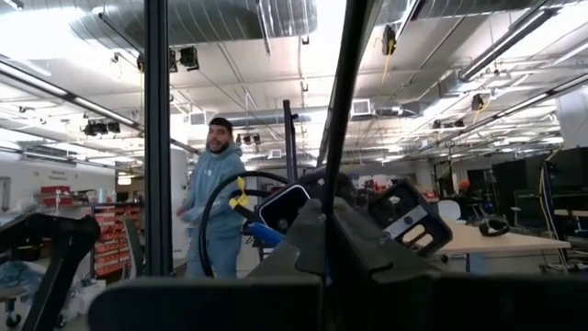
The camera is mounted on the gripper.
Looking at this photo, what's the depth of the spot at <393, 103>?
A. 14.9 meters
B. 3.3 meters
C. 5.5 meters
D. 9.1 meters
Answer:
C
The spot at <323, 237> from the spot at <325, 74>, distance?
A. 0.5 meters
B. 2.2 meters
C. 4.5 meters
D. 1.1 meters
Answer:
C
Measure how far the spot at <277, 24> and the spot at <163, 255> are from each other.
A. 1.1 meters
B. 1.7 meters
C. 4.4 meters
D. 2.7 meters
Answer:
D
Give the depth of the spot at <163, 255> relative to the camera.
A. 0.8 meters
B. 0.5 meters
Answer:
B
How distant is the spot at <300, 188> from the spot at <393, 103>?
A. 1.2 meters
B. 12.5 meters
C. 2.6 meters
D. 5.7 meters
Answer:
D
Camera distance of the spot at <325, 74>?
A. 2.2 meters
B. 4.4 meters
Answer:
B
